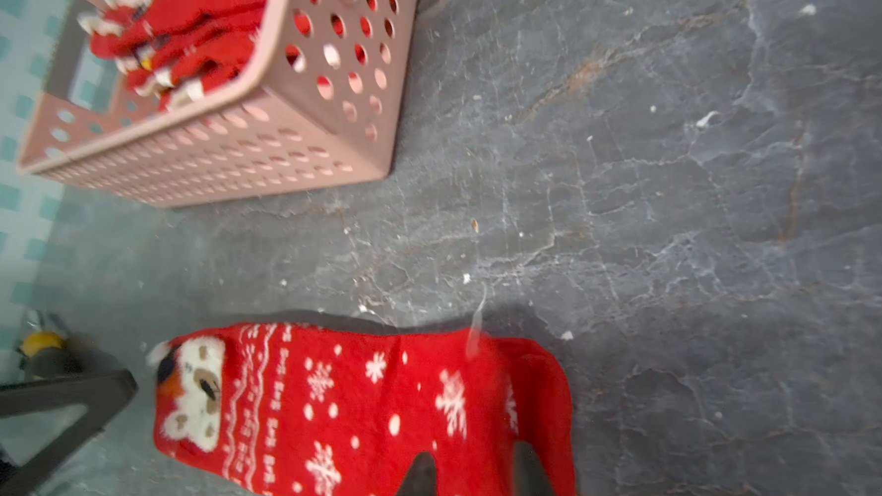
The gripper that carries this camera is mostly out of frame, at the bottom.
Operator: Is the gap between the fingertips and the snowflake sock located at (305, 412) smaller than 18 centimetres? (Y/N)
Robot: Y
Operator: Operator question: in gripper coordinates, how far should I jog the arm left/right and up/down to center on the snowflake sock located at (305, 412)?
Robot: 8.4 centimetres to the left and 4.0 centimetres down
